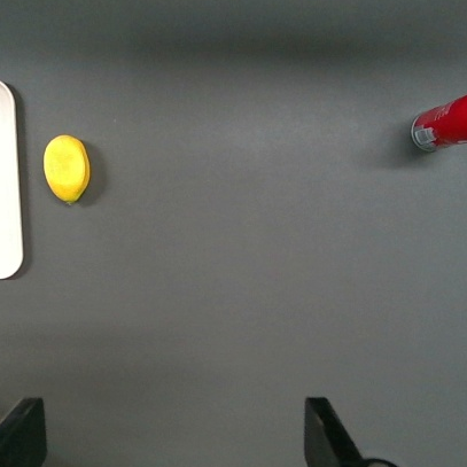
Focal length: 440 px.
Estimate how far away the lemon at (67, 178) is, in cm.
55.8
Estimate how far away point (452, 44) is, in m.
0.572
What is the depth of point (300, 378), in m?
0.629
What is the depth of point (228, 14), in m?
0.571
